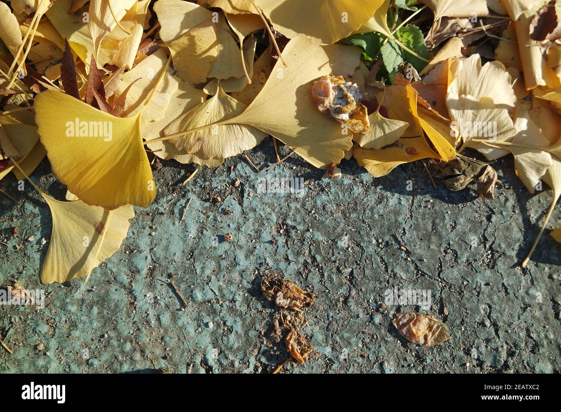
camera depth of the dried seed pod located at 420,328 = 261 mm
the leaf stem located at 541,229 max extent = 40 mm
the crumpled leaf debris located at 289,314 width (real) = 20 mm
